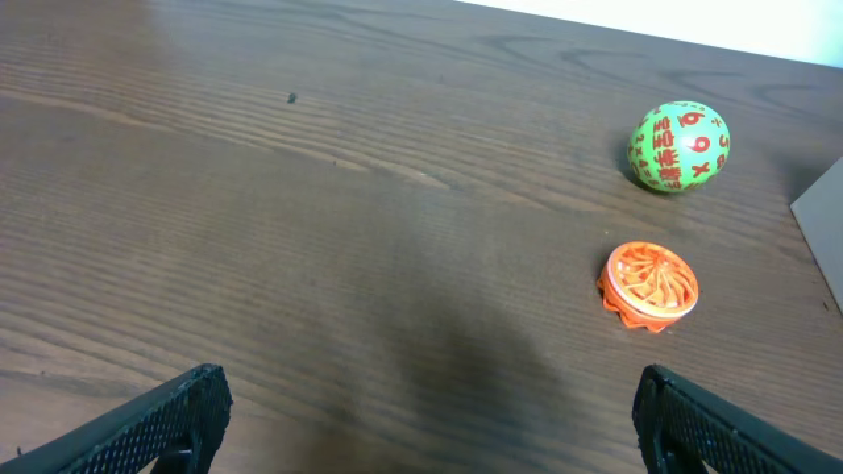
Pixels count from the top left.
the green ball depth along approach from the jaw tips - 21.8 centimeters
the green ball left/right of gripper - right
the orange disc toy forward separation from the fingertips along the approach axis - 13.6 centimeters
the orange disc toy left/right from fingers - 12.8 centimeters right
